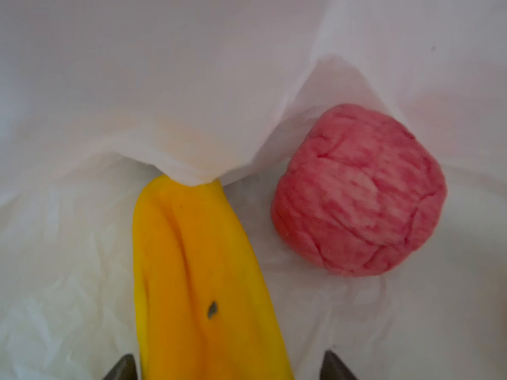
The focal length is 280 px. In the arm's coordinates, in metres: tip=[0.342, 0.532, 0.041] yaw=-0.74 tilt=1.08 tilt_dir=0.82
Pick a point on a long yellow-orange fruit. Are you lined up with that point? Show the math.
Long yellow-orange fruit: pixel (204, 289)
Spot straight below the gripper: (231, 365)
Offset right in the image ≈ -0.010 m
Offset up in the image ≈ 0.021 m
Image right, in the arm's axes = (cos(yaw), sin(yaw)) = (cos(-0.74), sin(-0.74)) = (0.738, -0.674)
Image up, in the arm's axes = (-sin(yaw), cos(yaw)) = (0.674, 0.738)
Move = offset right × image right + offset up × image up = -0.010 × (0.738, -0.674) + 0.021 × (0.674, 0.738) = (0.007, 0.022) m
Goal = tip + move = (0.342, 0.532) + (0.007, 0.022) = (0.349, 0.554) m
Length of the move = √(0.007² + 0.022²) = 0.023 m
Lined up (within 0.02 m)? 0.023 ≥ 0.02, so no
